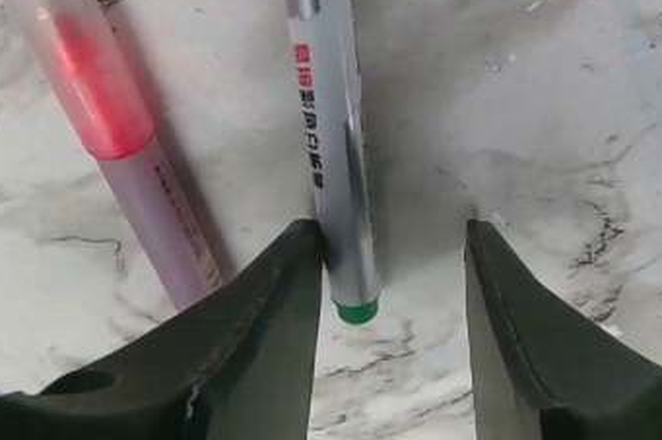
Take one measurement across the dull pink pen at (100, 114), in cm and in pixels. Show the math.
Actual size ~ 1.3 cm
Opposite edges: (74, 129), (141, 91)
Apparent size = sqrt((141 - 74)**2 + (129 - 91)**2) = 77 px
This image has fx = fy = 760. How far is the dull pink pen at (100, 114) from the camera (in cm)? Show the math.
Depth = focal length * actual size / apparent size = 760 * 1.3 / 77 = 12.8 cm
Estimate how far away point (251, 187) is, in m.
0.149
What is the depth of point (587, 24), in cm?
12.5
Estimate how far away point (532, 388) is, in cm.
6.9
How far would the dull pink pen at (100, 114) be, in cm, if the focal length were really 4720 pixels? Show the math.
Depth = focal length * actual size / apparent size = 4720 * 1.3 / 77 = 79.7 cm
